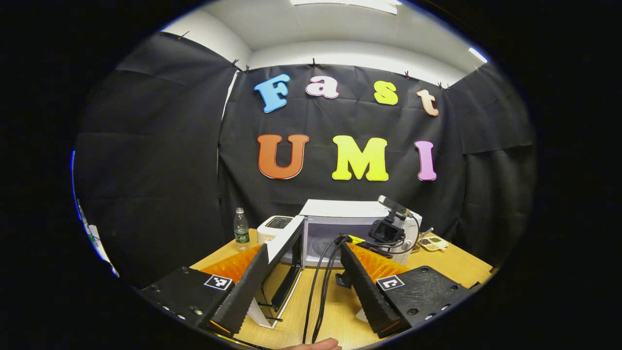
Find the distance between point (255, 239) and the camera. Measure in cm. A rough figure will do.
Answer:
63 cm.
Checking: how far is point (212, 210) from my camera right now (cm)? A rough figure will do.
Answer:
75 cm.
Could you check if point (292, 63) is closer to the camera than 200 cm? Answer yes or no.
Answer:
Yes.
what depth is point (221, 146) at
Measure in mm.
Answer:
804 mm.
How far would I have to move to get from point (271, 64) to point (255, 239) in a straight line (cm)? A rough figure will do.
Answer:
131 cm.
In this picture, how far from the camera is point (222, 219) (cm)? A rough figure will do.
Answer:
82 cm.
